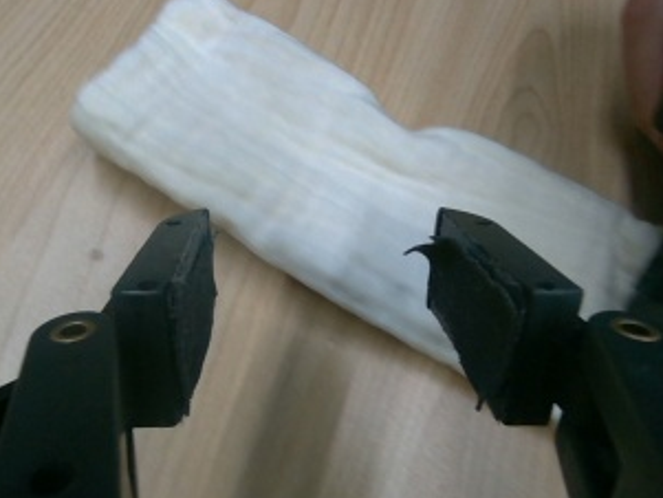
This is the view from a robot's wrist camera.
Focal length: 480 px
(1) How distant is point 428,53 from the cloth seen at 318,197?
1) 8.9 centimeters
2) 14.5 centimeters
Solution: 1
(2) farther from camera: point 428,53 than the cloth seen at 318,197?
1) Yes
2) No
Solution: 1
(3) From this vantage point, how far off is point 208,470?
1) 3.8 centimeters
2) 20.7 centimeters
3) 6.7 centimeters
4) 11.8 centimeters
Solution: 4
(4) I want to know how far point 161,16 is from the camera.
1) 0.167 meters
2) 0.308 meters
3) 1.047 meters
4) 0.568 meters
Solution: 1
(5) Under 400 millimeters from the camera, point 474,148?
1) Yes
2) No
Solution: 1
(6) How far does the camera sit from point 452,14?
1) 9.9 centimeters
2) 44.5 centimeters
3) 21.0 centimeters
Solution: 3
